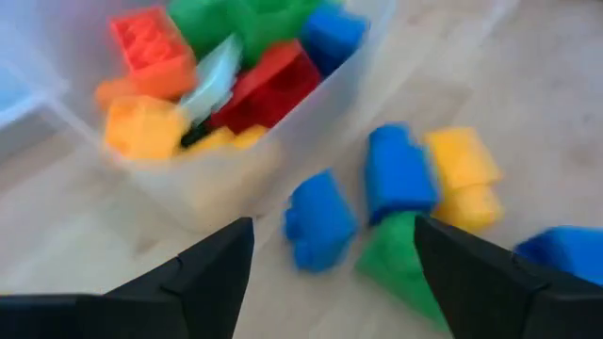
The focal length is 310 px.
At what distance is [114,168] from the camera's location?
0.656 feet

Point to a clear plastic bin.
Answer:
(282, 141)

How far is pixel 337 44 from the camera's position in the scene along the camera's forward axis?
0.612 feet

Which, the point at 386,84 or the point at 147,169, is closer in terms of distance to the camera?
the point at 147,169

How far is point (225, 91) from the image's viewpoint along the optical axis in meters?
0.176

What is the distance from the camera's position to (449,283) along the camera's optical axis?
85 mm

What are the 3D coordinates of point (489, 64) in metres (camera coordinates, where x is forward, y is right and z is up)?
(0.294, 0.181, 0.106)

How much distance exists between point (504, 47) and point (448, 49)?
0.064 meters

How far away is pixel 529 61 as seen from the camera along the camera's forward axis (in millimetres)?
301

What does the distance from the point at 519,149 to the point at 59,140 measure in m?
0.337

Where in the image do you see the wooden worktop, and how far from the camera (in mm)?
(557, 104), 268 mm

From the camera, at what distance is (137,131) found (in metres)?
0.151

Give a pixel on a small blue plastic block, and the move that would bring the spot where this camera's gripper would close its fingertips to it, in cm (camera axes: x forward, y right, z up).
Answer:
(318, 219), offset (3.6, -0.3, -0.3)

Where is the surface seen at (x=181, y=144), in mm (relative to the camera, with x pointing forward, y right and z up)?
(165, -66, 15)

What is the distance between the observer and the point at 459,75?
28.1 cm

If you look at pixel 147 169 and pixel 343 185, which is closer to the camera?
pixel 147 169

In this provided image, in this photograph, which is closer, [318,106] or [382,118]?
[318,106]

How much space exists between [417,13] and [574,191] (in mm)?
235

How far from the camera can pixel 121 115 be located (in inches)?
6.36

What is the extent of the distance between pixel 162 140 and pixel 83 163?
88mm
